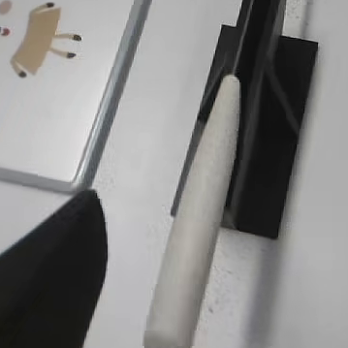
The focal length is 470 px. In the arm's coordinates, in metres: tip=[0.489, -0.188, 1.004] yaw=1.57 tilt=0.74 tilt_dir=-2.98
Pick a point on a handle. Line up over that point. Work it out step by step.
Handle: at (196, 250)
Spot straight below the gripper: (278, 257)
Offset right in the picture ≈ -0.026 m
Offset up in the picture ≈ -0.002 m
Picture right, in the arm's axes = (cos(yaw), sin(yaw)) = (cos(1.57), sin(1.57)) = (0.001, 1.000)
Picture up, in the arm's axes = (-sin(yaw), cos(yaw)) = (-1.000, 0.001)
Move = offset right × picture right + offset up × picture up = -0.026 × (0.001, 1.000) + (-0.002) × (-1.000, 0.001) = (0.002, -0.026) m
Goal = tip + move = (0.489, -0.188) + (0.002, -0.026) = (0.491, -0.214) m
Distance to move = √(0.002² + (-0.026)²) = 0.026 m
Lined up before the move (within 0.02 m)? 0.026 ≥ 0.02, so no
